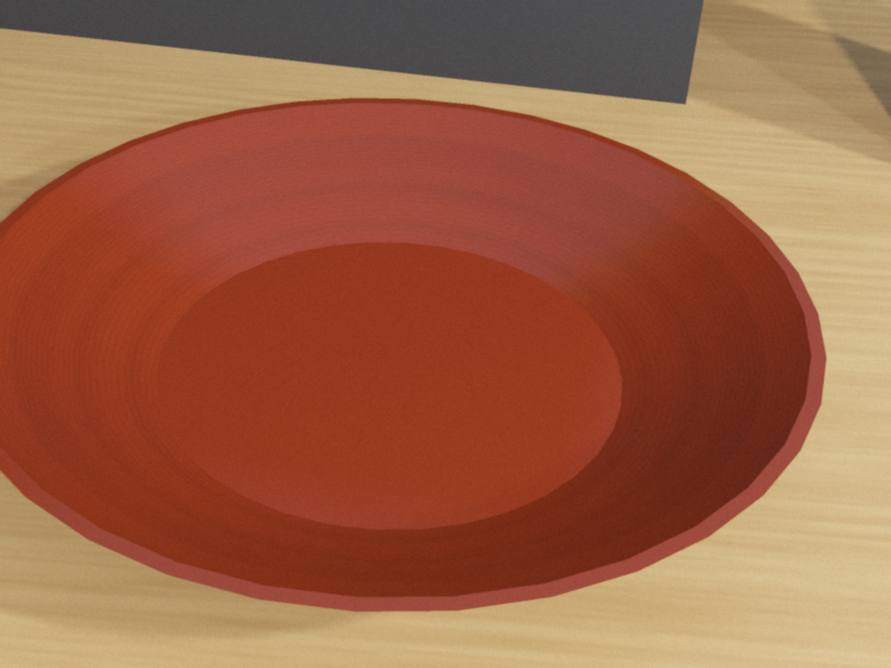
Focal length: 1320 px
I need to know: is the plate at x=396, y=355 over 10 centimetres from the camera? yes
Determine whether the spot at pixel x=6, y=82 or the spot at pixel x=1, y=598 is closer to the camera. spot at pixel x=1, y=598
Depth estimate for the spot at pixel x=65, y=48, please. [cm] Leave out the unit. 41.7
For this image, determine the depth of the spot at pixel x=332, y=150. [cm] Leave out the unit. 33.6
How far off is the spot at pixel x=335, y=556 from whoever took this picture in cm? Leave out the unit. 23.1
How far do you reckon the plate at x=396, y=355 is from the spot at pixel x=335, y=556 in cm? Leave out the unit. 6.8
